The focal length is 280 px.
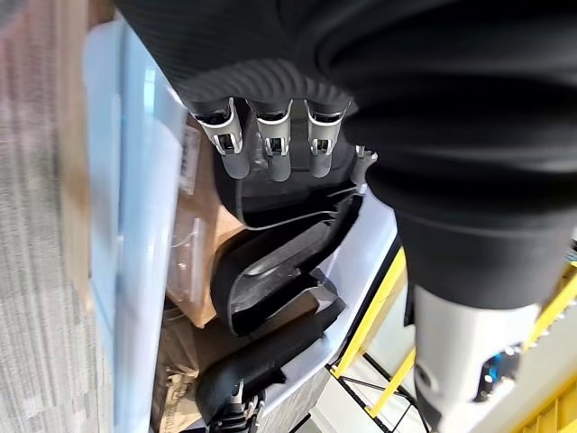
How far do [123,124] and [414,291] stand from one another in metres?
0.17

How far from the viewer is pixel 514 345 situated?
0.201 feet

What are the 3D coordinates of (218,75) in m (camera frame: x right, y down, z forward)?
(-0.023, -0.046, 0.084)

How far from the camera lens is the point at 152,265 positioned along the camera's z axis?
0.18 metres

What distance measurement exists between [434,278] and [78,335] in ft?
2.82

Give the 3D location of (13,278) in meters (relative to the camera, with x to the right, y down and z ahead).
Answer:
(-0.535, 0.086, 0.533)

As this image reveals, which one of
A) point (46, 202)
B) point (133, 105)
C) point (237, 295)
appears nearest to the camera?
point (133, 105)

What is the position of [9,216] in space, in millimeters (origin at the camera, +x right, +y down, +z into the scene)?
(-495, -28, 487)

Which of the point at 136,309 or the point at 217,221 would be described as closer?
the point at 136,309

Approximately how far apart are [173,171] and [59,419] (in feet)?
3.30

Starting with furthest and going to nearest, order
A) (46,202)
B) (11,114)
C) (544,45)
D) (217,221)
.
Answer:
(46,202) > (11,114) > (217,221) > (544,45)

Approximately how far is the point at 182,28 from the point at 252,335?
14.98 inches

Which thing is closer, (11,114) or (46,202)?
(11,114)

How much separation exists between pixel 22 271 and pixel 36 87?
13.31 inches

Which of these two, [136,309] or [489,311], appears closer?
[489,311]

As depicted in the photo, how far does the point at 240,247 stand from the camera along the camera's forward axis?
0.31m

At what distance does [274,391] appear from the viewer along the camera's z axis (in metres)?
0.47

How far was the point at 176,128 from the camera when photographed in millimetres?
150

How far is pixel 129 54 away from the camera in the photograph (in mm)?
140

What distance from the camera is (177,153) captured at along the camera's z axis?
157 mm

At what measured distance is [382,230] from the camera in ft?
1.61

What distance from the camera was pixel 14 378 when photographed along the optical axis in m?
0.63

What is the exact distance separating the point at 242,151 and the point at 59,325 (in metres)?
0.74
